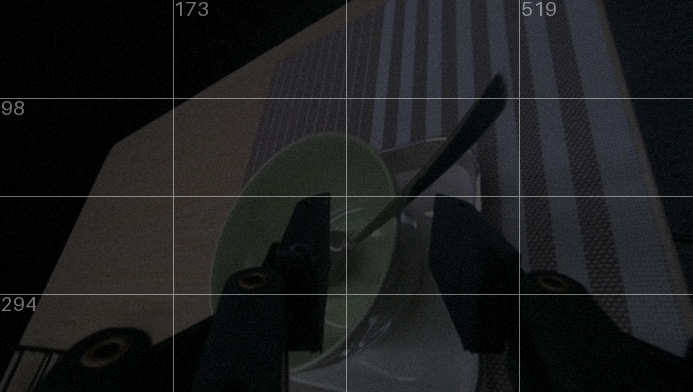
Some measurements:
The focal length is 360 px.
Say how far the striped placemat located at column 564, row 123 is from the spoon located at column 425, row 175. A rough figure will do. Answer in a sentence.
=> The real-world distance between the striped placemat located at column 564, row 123 and the spoon located at column 425, row 175 is approximately 14 cm.
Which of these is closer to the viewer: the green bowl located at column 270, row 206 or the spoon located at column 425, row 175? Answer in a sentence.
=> Of the green bowl located at column 270, row 206 and the spoon located at column 425, row 175, the camera is closer to the spoon.
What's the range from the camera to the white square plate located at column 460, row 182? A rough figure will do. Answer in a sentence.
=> The distance between the lens and the white square plate located at column 460, row 182 is 21 cm.
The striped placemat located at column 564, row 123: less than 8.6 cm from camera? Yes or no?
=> No.
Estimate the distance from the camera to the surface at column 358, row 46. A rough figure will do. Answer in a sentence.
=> The distance from the camera to the surface at column 358, row 46 is 33 cm.
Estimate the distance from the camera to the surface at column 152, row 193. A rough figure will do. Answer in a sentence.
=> The camera is separated from the surface at column 152, row 193 by 48 cm.
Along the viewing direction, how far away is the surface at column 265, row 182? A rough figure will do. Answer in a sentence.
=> The camera is separated from the surface at column 265, row 182 by 21 cm.
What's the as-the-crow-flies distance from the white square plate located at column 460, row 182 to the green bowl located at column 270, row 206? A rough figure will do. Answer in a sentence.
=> Measured point to point, the white square plate located at column 460, row 182 and the green bowl located at column 270, row 206 are 11 cm apart.
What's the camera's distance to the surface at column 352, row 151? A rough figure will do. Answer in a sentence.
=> The depth of the surface at column 352, row 151 is 18 cm.
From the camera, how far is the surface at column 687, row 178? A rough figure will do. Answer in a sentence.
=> The range from the camera to the surface at column 687, row 178 is 70 cm.
